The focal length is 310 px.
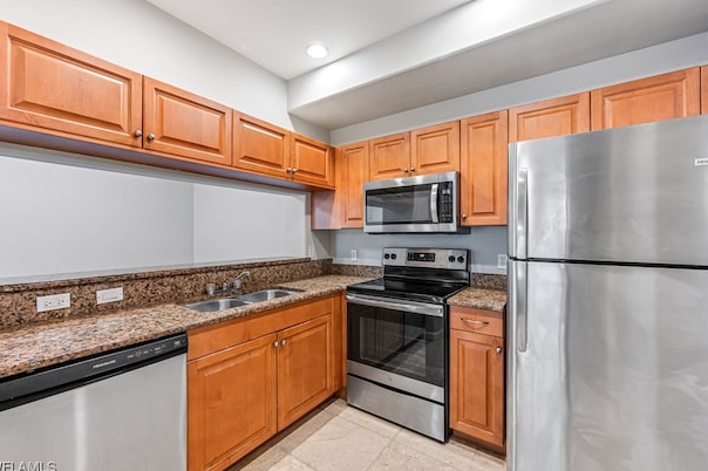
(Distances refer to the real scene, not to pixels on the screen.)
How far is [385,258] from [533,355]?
1.57 m

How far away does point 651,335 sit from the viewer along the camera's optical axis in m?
1.16

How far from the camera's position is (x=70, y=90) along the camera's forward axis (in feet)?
4.44

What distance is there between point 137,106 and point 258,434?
1.93 m

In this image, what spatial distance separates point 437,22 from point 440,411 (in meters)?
2.43

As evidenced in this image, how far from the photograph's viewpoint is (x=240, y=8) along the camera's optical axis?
1.82 meters

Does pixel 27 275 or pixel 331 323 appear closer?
pixel 27 275

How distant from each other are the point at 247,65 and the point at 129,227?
58.1 inches

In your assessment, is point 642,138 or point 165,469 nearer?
point 642,138

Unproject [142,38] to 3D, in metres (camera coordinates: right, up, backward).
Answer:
(-1.25, 1.17, -1.78)

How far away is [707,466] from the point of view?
111 centimetres

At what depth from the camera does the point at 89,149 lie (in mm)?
1563

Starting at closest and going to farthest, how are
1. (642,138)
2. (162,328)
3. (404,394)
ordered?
(642,138) → (162,328) → (404,394)

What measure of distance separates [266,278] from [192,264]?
587 millimetres

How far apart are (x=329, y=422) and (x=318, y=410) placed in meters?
0.17

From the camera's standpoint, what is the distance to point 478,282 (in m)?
2.42

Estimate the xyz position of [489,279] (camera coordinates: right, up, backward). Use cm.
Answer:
(104, -34, -237)

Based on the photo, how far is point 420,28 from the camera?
6.37 ft

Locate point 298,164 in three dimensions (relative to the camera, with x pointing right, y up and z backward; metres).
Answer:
(-0.46, 0.59, -2.51)

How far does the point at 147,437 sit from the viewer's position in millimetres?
1314

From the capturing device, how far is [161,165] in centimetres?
194

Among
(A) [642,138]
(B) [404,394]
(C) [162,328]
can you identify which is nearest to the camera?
(A) [642,138]

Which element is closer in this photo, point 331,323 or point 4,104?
point 4,104
